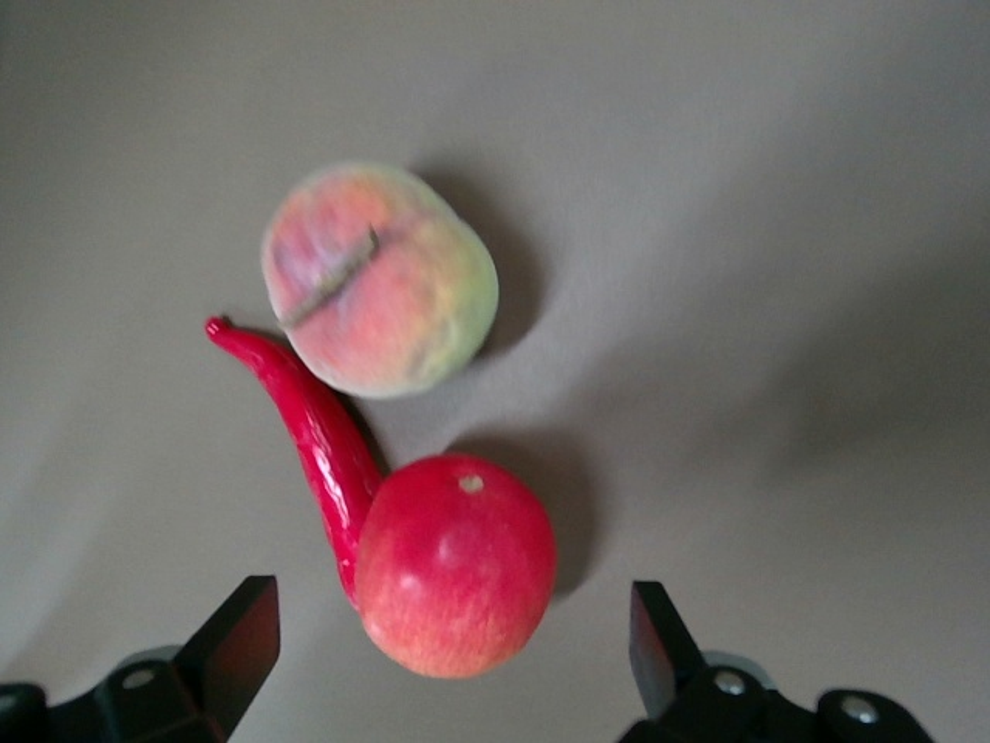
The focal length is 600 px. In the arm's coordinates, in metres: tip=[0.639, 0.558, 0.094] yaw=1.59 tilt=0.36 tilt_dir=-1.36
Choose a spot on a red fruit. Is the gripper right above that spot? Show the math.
Red fruit: pixel (455, 573)
Going straight down, the gripper lands at: (510, 526)
Offset right in the image ≈ -0.012 m
Offset up in the image ≈ -0.010 m
Image right, in the arm's axes = (cos(yaw), sin(yaw)) = (cos(1.59), sin(1.59)) = (-0.019, 1.000)
Image up, in the arm's axes = (-sin(yaw), cos(yaw)) = (-1.000, -0.019)
Move = offset right × image right + offset up × image up = -0.012 × (-0.019, 1.000) + (-0.010) × (-1.000, -0.019) = (0.010, -0.012) m
New position = tip + move = (0.639, 0.558) + (0.010, -0.012) = (0.649, 0.546) m
Distance to move = √(0.010² + (-0.012)²) = 0.016 m
Lined up (within 0.02 m)? 0.016 < 0.02, so yes
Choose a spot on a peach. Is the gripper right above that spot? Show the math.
Peach: pixel (382, 285)
Going straight down, the gripper lands at: (510, 526)
Offset right in the image ≈ -0.034 m
Offset up in the image ≈ 0.082 m
Image right, in the arm's axes = (cos(yaw), sin(yaw)) = (cos(1.59), sin(1.59)) = (-0.019, 1.000)
Image up, in the arm's axes = (-sin(yaw), cos(yaw)) = (-1.000, -0.019)
Move = offset right × image right + offset up × image up = -0.034 × (-0.019, 1.000) + 0.082 × (-1.000, -0.019) = (-0.081, -0.036) m
New position = tip + move = (0.639, 0.558) + (-0.081, -0.036) = (0.558, 0.522) m
Distance to move = √((-0.081)² + (-0.036)²) = 0.089 m
Lined up (within 0.02 m)? 0.089 ≥ 0.02, so no
